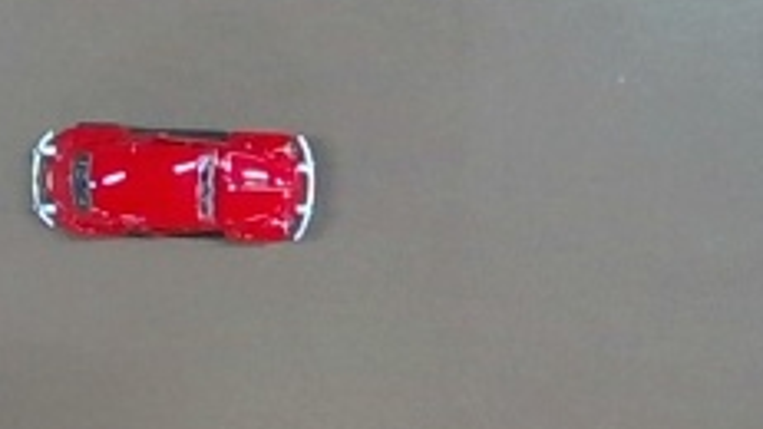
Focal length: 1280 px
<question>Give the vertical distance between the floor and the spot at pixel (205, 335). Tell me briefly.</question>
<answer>Its height is 0.000 meters.</answer>
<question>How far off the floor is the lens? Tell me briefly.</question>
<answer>The camera is at 0.548 meters.</answer>
